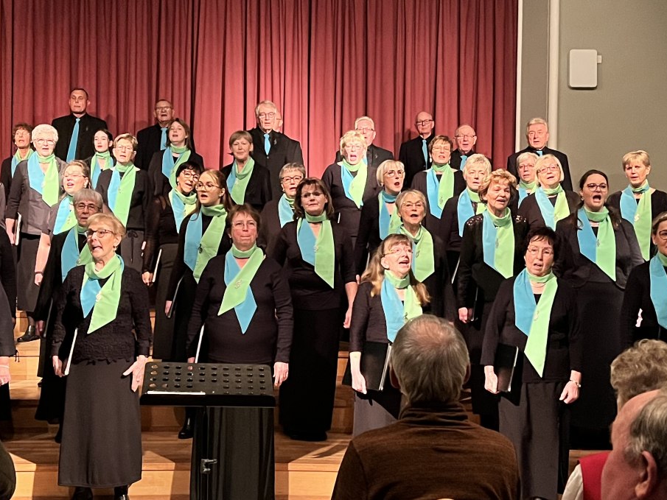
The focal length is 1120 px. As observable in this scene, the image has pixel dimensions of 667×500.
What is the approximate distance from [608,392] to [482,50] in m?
5.03

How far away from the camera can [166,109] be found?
8.85 metres

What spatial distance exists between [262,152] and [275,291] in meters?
3.12

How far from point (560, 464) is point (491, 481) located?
2976 mm

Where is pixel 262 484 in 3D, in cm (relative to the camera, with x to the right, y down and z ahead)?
(-24, 80, 381)

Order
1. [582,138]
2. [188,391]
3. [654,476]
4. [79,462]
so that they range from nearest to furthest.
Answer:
[654,476], [188,391], [79,462], [582,138]

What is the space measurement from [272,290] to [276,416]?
96 centimetres

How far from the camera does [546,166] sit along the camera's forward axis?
6.33 m

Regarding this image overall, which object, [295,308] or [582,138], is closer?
[295,308]

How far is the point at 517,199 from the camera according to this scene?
6862 mm

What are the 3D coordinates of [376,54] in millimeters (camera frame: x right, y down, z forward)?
(381, -1761, 10149)

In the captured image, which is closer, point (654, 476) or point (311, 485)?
point (654, 476)

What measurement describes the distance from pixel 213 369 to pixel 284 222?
11.1 feet

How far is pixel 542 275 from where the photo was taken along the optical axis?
495 centimetres

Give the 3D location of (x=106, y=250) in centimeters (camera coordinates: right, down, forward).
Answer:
(-101, 0, 494)

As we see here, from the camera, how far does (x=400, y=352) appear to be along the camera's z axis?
7.39 feet

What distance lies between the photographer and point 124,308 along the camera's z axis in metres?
4.92

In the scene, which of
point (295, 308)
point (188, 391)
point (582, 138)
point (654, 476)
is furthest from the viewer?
point (582, 138)

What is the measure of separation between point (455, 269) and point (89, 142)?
12.4 ft

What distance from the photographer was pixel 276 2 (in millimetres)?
10113

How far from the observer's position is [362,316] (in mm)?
5196

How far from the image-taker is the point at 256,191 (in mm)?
7564
